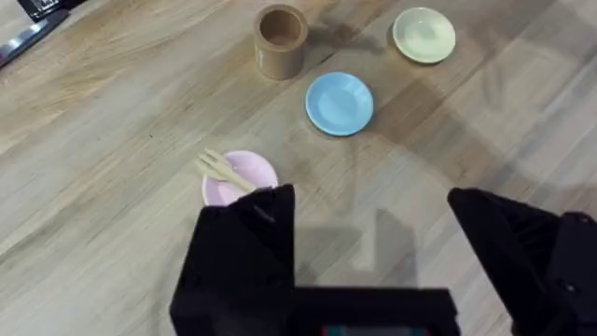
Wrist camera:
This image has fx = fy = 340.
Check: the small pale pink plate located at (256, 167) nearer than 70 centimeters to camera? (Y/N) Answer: Y
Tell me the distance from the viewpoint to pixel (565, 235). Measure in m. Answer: 0.121 meters
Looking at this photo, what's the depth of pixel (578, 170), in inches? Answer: 15.9 inches
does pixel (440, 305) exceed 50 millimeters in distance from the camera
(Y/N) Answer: Y
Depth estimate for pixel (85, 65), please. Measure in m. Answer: 0.392 meters
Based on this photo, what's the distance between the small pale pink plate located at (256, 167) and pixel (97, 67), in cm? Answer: 22.0 centimeters
